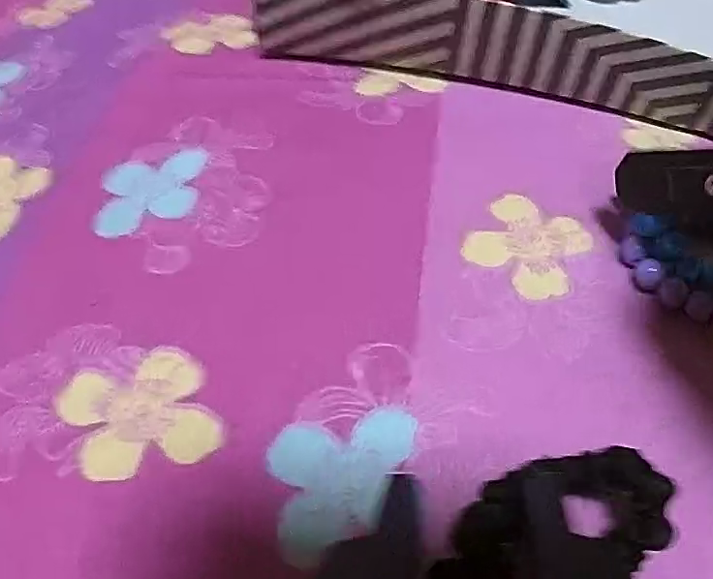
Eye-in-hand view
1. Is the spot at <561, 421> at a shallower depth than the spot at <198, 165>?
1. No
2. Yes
2
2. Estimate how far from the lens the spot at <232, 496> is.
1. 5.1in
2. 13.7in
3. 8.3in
1
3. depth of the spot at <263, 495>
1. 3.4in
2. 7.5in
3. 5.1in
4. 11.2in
3
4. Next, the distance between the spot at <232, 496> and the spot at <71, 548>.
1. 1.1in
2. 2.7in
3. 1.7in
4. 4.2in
3
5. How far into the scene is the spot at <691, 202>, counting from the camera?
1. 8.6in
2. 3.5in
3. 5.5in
3
